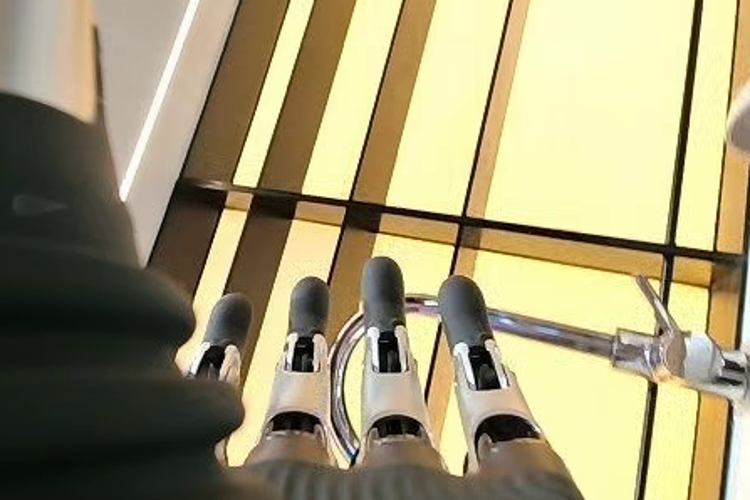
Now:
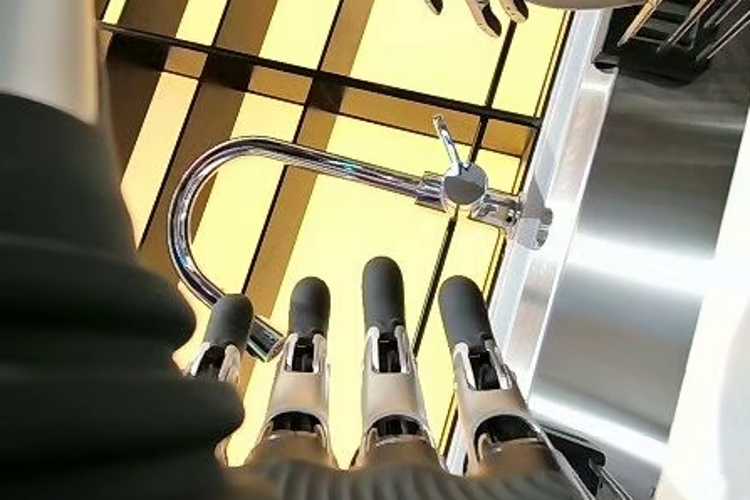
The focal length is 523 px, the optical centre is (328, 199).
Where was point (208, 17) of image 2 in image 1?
[339, 172]
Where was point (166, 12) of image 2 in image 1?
[294, 167]
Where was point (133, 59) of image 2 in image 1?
[267, 211]
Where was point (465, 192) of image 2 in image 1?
[682, 359]
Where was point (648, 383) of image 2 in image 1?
out of view
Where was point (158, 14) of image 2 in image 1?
[289, 168]
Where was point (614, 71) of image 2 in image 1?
out of view
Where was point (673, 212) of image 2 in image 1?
out of view
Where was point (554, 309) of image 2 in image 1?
out of view
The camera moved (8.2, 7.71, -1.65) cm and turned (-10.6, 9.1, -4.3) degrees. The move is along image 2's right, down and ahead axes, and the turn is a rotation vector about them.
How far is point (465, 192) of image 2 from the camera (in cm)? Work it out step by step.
Same point in image 1: (682, 359)
Lens distortion: too large to triangulate
Depth ≈ 56.3 cm
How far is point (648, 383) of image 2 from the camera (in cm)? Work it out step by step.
Same point in image 1: out of view, so can't triangulate
Depth ≈ 49.4 cm
